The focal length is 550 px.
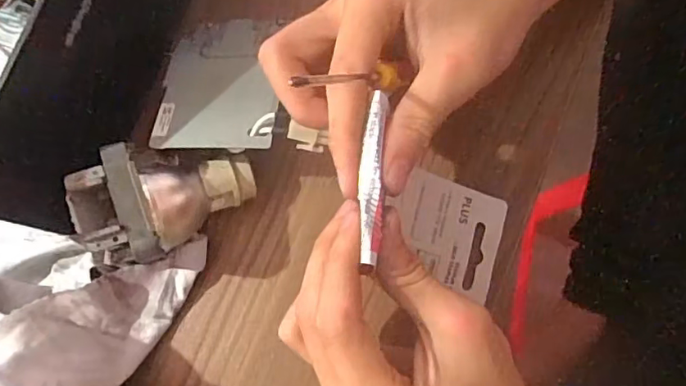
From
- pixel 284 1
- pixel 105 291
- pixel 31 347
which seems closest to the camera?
pixel 31 347

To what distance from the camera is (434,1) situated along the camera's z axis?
23.1 cm

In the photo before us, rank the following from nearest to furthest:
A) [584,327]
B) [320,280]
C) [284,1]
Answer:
1. [320,280]
2. [284,1]
3. [584,327]

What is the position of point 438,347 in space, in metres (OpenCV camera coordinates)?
(0.038, 0.062, 0.219)

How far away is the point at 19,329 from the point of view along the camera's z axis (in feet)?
0.87

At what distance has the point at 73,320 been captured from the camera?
11.22 inches

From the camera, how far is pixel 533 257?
1.919ft

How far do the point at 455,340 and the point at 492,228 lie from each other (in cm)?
10.0

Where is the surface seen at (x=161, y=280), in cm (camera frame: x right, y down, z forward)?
(-10.2, 4.9, 30.6)

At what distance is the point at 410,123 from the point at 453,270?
0.10 m

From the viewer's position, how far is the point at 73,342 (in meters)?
0.28

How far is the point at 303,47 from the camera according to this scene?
0.782ft

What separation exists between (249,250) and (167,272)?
47 millimetres

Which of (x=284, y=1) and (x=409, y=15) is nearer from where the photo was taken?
(x=409, y=15)

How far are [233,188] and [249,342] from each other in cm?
8.6

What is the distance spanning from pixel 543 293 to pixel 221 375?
0.38 m

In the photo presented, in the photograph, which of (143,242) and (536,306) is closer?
(143,242)

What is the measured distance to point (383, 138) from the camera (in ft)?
0.73

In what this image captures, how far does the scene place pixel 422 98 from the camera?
0.23 metres

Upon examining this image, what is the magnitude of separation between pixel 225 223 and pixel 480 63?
0.17 meters

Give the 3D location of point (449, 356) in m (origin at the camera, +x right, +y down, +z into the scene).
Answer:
(0.042, 0.065, 0.218)

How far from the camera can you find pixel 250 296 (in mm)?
310

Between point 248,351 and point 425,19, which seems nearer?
point 425,19
